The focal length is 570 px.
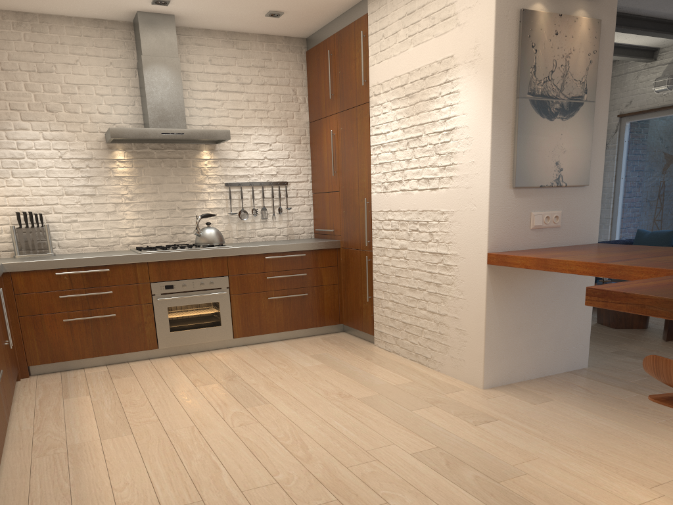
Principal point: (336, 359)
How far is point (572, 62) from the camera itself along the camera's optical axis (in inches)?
141

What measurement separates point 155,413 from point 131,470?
0.86m

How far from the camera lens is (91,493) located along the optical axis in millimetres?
2661

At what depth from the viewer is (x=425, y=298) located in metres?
4.35

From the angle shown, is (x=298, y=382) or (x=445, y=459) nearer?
(x=445, y=459)

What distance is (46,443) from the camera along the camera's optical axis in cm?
326

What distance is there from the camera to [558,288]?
4005 millimetres

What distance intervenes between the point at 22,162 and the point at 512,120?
12.8ft

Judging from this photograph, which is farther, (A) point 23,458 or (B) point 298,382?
(B) point 298,382

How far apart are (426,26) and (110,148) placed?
9.40 feet

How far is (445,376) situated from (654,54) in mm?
6186

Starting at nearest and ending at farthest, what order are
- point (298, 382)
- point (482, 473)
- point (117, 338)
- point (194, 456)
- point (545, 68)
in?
point (482, 473), point (194, 456), point (545, 68), point (298, 382), point (117, 338)

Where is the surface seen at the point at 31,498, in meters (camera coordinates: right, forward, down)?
(-1.40, 2.63, 0.64)

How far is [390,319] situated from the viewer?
486 centimetres

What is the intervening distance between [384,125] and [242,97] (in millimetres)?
1669

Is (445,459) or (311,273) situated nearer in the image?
(445,459)

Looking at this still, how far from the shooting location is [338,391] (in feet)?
13.0

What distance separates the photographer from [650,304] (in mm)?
1950

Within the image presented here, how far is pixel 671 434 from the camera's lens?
10.0 ft

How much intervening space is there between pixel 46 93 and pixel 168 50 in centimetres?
106

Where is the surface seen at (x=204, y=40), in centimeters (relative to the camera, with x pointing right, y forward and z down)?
(-119, 516, -287)

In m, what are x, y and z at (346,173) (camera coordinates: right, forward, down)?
(0.09, 5.20, -1.69)

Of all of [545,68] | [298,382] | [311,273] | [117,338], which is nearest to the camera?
[545,68]
